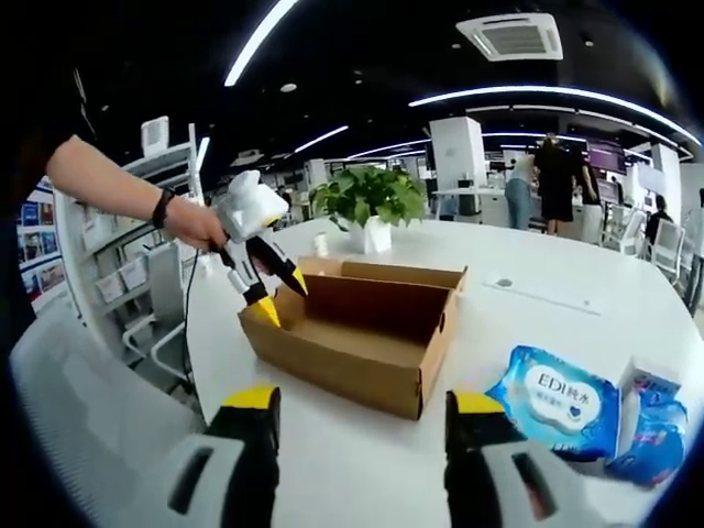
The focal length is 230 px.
What's the 3D distance the surface at 252,162 to the surface at 505,388? Somewhere around 21.4 feet.
Between the surface at 488,365 and the surface at 189,147, which is further from where the shot was taken? the surface at 189,147
From where this photo was taken, how far away is the surface at 545,222? It's about 7.0 feet away.
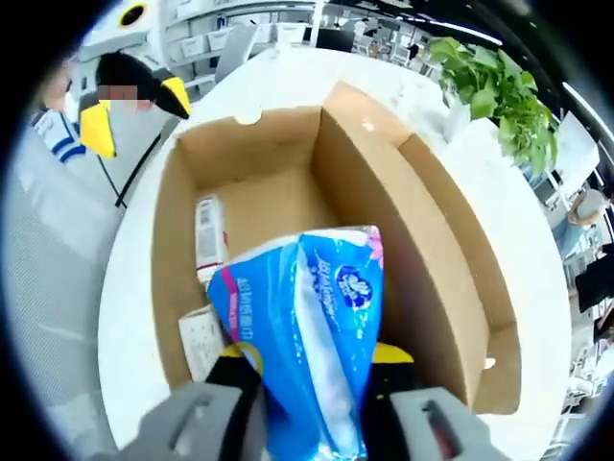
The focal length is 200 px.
What's the 3D distance the surface at 451,110 to the surface at 293,339? Somewhere around 1.8 feet.
Between the surface at 373,145 and the surface at 189,340, which is further from where the shot was taken? the surface at 373,145
From where this photo was taken, how far away is the surface at 388,233? It's about 0.4 feet away.
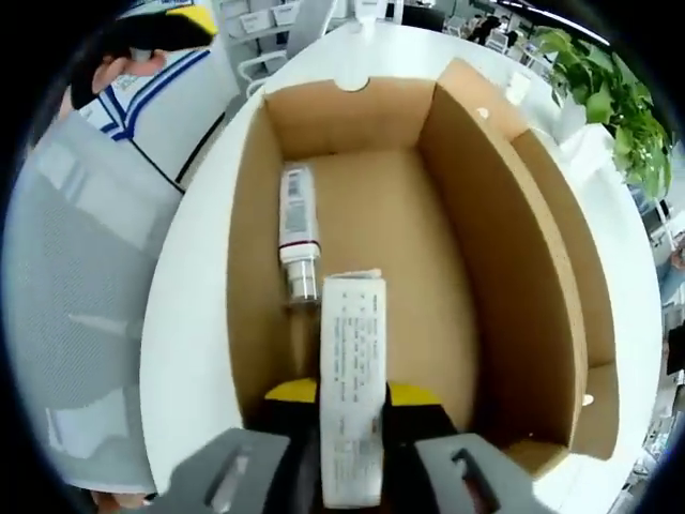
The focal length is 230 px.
What's the 3D distance the surface at 473,404 to the surface at 389,223? Somewhere around 0.5 feet.
Between the surface at 538,245 and the surface at 473,404, which is further from where the shot was taken? the surface at 473,404
From where this photo was taken, how far away is the surface at 389,223? It's about 0.6 feet away.
